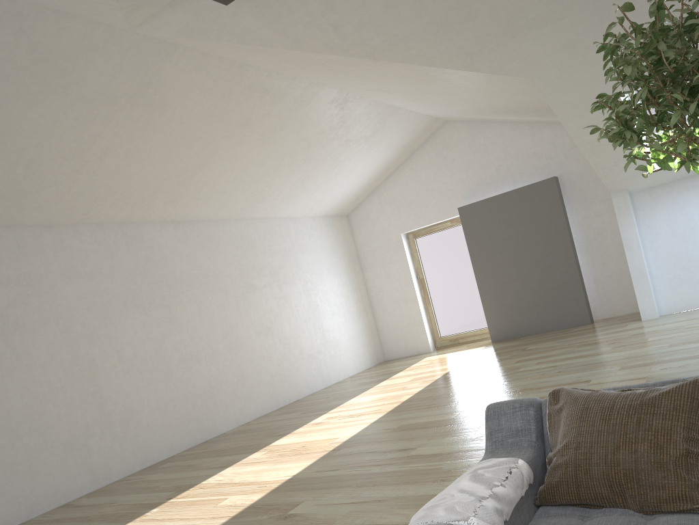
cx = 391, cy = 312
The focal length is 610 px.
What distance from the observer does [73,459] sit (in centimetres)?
605

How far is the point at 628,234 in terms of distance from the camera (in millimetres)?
7880

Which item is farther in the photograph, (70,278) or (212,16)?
(70,278)

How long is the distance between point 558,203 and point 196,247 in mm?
5181

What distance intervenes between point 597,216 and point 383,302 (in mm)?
4006

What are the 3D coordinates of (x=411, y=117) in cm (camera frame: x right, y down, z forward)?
(30, -291, 904)

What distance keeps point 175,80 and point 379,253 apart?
580cm

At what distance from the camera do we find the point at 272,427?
7.18 metres

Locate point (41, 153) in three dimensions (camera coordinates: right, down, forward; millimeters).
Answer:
(-3098, -1411, 5371)

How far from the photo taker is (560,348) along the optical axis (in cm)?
748

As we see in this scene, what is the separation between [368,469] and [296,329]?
519 centimetres

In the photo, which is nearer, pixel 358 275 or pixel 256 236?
pixel 256 236

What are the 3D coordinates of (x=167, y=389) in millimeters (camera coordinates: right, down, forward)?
(-2639, 908, 7142)

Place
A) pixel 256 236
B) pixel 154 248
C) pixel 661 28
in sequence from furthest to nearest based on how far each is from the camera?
pixel 256 236, pixel 154 248, pixel 661 28

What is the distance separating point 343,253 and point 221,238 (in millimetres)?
2835

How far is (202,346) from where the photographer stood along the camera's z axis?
7708mm

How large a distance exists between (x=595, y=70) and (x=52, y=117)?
4756mm

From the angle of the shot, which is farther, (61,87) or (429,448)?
(61,87)

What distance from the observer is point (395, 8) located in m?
4.69

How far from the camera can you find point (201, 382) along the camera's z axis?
7575mm

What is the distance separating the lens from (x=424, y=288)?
1082 centimetres

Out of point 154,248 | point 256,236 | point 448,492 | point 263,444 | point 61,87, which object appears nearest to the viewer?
point 448,492

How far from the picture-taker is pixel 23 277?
236 inches
